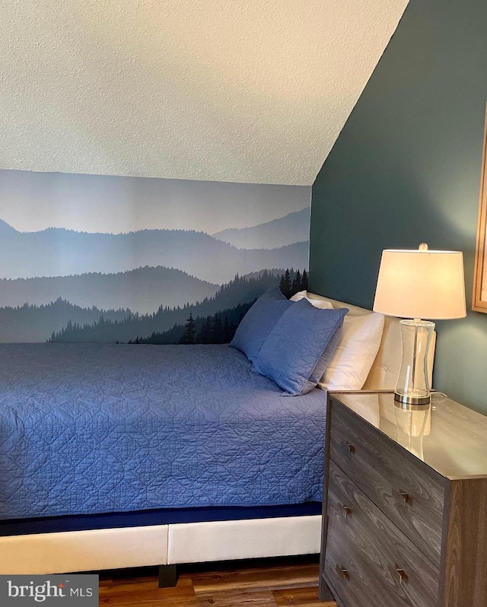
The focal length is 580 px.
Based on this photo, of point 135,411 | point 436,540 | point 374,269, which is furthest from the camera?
point 374,269

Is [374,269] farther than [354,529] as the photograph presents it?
Yes

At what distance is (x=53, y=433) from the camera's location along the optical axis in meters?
2.00

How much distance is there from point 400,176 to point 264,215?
1352 millimetres

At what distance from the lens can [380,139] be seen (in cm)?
266

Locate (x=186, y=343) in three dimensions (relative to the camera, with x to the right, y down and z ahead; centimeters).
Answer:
(-36, 25, 369)

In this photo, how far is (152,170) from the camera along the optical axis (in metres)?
3.49

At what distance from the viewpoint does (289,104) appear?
3.00 meters

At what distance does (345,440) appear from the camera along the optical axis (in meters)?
1.82

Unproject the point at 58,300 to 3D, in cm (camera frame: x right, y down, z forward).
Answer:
(-111, -2, 349)

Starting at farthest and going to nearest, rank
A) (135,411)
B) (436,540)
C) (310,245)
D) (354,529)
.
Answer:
(310,245) → (135,411) → (354,529) → (436,540)

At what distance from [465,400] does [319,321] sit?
646 millimetres

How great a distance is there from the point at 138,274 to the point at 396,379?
6.12ft

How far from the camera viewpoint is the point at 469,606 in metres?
1.26

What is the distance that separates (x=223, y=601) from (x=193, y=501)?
342mm

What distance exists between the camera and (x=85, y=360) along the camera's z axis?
2.82m

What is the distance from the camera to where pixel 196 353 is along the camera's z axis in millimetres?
3098

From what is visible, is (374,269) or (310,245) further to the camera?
(310,245)

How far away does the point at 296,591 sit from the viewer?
2.07 meters

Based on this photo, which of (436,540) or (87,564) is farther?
(87,564)

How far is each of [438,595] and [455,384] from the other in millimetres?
878

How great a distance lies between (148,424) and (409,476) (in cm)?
98

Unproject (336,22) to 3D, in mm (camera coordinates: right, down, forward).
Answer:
(405, -1220, 2529)
